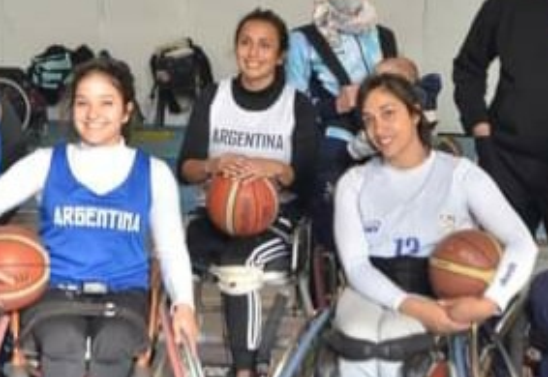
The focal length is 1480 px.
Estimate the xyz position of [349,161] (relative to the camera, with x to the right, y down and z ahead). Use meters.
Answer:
(0.26, -0.09, 5.07)

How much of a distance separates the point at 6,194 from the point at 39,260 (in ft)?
0.77

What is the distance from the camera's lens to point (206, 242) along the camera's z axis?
4.65 metres

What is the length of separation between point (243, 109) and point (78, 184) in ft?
3.25

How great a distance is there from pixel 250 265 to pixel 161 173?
0.62 m

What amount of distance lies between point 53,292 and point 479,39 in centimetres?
179

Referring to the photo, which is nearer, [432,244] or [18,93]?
[432,244]

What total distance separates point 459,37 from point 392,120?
9861 millimetres

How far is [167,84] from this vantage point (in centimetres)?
1337

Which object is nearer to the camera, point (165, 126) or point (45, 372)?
point (45, 372)

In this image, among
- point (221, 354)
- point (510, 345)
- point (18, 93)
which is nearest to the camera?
point (510, 345)

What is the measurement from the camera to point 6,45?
14.0m

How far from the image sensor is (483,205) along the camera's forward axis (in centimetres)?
401

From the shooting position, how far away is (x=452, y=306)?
378 centimetres

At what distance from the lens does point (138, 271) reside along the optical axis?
3964mm

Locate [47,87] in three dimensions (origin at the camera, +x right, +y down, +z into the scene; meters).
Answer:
(-2.06, -0.92, 13.37)

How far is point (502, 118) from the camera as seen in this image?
4.78m

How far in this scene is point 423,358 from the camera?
378 cm

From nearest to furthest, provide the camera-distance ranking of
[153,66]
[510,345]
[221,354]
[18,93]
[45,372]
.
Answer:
[45,372] → [510,345] → [221,354] → [18,93] → [153,66]

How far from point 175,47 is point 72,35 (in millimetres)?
1059

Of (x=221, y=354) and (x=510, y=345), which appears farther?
(x=221, y=354)

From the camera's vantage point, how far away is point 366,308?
153 inches

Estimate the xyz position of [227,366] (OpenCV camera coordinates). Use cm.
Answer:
(-15, 59, 490)
